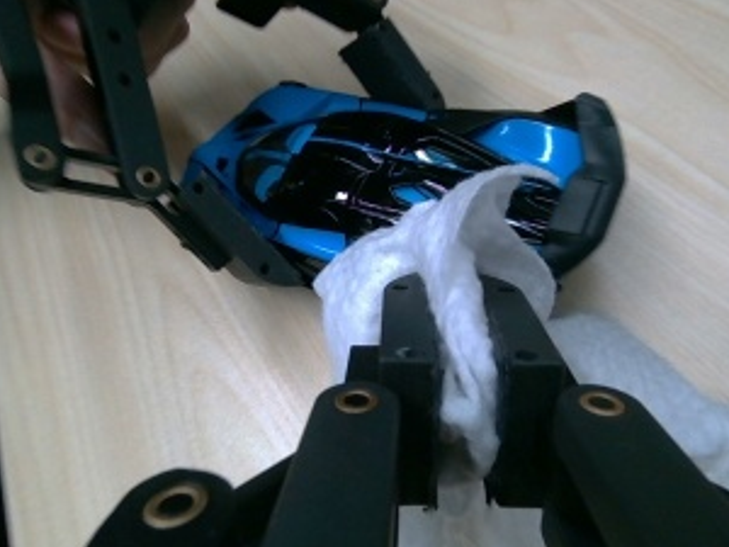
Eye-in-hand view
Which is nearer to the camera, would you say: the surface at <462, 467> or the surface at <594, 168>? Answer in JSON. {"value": "surface at <462, 467>"}
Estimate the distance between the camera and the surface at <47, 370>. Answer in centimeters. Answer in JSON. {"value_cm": 18.6}
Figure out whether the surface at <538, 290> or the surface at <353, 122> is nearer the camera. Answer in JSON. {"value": "surface at <538, 290>"}
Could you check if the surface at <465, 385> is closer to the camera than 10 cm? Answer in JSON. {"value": true}
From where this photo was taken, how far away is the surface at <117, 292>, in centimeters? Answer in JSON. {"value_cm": 19.7}
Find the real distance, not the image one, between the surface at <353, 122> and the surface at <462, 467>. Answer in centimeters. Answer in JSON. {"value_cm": 11.1}
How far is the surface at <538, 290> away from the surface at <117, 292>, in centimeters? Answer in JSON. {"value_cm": 15.1}
